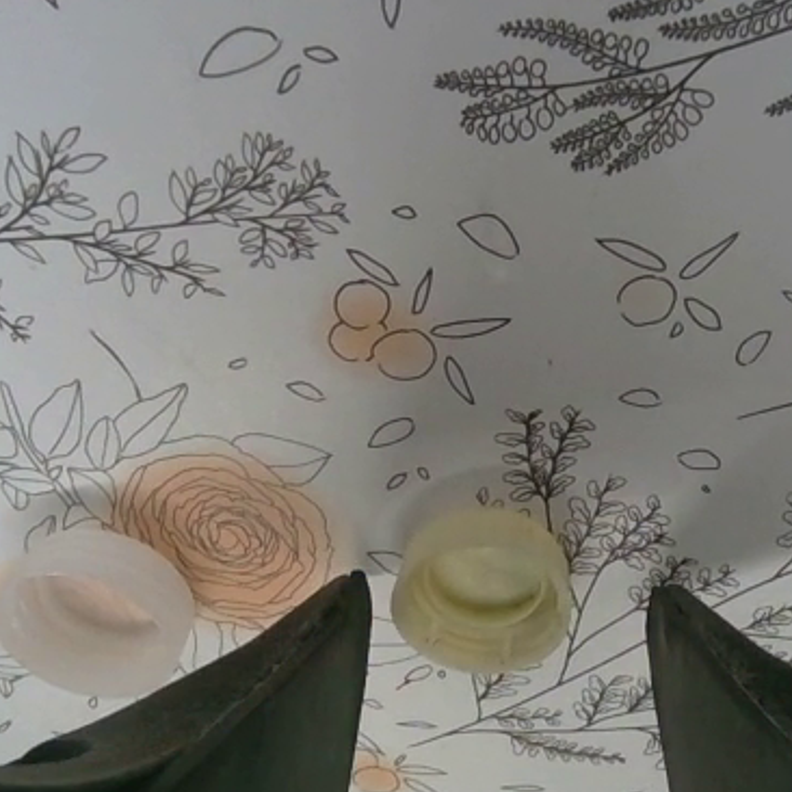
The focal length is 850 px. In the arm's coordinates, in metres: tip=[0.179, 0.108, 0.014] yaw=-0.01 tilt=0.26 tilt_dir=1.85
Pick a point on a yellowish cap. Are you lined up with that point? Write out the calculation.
Yellowish cap: pixel (481, 587)
Where the gripper would land: (509, 582)
Gap right in the picture ≈ -0.005 m
Gap up in the picture ≈ -0.002 m
Picture right, in the arm's axes = (cos(yaw), sin(yaw)) = (cos(-0.01), sin(-0.01)) = (1.000, -0.010)
Picture up, in the arm's axes = (-sin(yaw), cos(yaw)) = (0.010, 1.000)
Move = gap right * picture right + gap up * picture up = -0.005 * (1.000, -0.010) + (-0.002) * (0.010, 1.000) = (-0.005, -0.002) m
Target = tip + move = (0.179, 0.108) + (-0.005, -0.002) = (0.174, 0.106) m
Distance to move = sqrt((-0.005)^2 + (-0.002)^2) = 0.005 m
Lined up (within 0.02 m)? 0.005 < 0.02, so yes
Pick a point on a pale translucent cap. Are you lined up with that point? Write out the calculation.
Pale translucent cap: pixel (91, 606)
Where the gripper would land: (509, 582)
Gap right in the picture ≈ -0.075 m
Gap up in the picture ≈ -0.004 m
Picture right, in the arm's axes = (cos(yaw), sin(yaw)) = (cos(-0.01), sin(-0.01)) = (1.000, -0.010)
Picture up, in the arm's axes = (-sin(yaw), cos(yaw)) = (0.010, 1.000)
Move = gap right * picture right + gap up * picture up = -0.075 * (1.000, -0.010) + (-0.004) * (0.010, 1.000) = (-0.075, -0.003) m
Target = tip + move = (0.179, 0.108) + (-0.075, -0.003) = (0.104, 0.105) m
Distance to move = sqrt((-0.075)^2 + (-0.003)^2) = 0.075 m
Lined up (within 0.02 m)? 0.075 >= 0.02, so no
